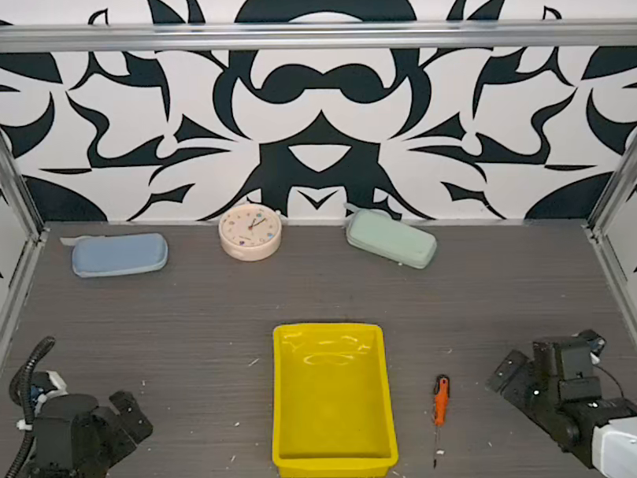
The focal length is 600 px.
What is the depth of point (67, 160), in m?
1.16
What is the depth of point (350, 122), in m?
1.10
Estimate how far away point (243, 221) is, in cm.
121.2
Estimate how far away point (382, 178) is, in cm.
119.7
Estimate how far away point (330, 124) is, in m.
1.11
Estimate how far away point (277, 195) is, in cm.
122.9
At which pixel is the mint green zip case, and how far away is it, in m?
(400, 241), 1.183 m
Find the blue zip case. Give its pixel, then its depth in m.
(119, 253), 1.151 m
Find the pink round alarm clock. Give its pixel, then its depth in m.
(249, 232), 1.185 m
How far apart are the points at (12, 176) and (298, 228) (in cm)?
57.1
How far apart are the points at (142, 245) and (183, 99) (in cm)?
28.6
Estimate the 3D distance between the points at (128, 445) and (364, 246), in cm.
63.4
